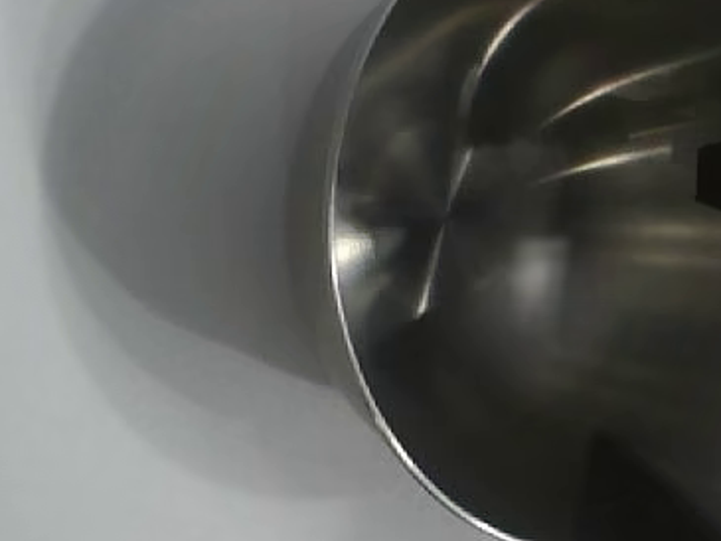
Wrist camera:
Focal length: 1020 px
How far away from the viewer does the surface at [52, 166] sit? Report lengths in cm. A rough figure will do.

The camera is separated from the surface at [52, 166] by 32 cm.

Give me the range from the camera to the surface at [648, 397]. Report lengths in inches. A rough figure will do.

Relative to the camera, the surface at [648, 397] sits at a depth of 14 in.

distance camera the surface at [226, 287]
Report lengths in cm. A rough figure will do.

The distance from the camera to the surface at [226, 287] is 35 cm.

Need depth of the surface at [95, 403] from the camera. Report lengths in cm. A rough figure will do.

The estimated depth of the surface at [95, 403] from the camera is 33 cm.

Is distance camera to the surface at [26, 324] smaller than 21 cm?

No.

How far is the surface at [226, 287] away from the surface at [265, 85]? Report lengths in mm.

The real-world distance between the surface at [226, 287] and the surface at [265, 85] is approximately 71 mm.

